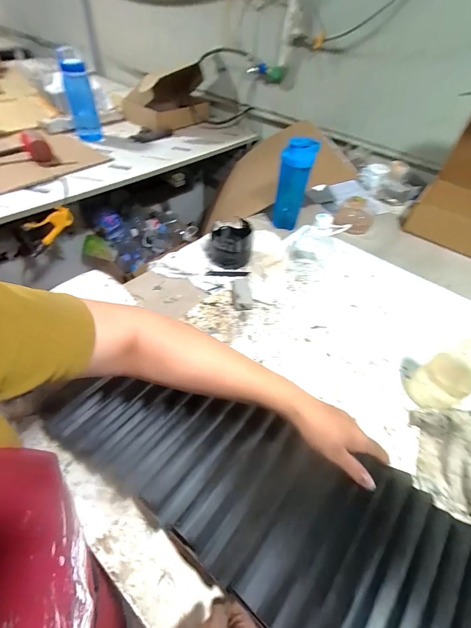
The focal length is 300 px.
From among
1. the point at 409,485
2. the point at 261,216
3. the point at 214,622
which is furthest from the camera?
the point at 261,216

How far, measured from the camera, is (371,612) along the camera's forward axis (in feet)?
0.951

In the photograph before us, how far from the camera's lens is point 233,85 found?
1.546 m

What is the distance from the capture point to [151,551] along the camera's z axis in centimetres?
34.9

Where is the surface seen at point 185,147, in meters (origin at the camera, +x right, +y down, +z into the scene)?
(-0.228, -0.753, 1.335)

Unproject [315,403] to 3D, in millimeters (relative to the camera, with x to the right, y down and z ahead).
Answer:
(95, 107, 351)

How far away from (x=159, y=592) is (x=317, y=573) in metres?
0.175

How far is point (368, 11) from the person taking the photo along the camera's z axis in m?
0.835

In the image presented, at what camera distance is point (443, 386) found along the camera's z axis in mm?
472

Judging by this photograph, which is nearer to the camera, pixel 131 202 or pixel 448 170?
pixel 448 170

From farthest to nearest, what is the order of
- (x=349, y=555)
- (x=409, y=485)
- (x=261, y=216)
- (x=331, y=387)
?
(x=261, y=216) → (x=331, y=387) → (x=409, y=485) → (x=349, y=555)

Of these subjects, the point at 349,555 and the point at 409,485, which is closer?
the point at 349,555

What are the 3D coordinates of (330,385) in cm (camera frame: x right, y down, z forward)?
(16.9, 12.7, 52.3)

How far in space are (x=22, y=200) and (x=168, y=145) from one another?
2.215 feet

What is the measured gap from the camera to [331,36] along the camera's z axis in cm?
97.3

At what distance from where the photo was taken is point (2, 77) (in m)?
1.828

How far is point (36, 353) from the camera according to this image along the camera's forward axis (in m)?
0.210

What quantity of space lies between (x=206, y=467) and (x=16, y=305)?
282 mm

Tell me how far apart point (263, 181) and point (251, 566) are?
1077mm

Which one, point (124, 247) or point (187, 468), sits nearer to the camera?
point (187, 468)

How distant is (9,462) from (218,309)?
1.502ft

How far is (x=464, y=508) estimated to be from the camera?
0.405 m

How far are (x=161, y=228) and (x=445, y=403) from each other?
4.248 ft
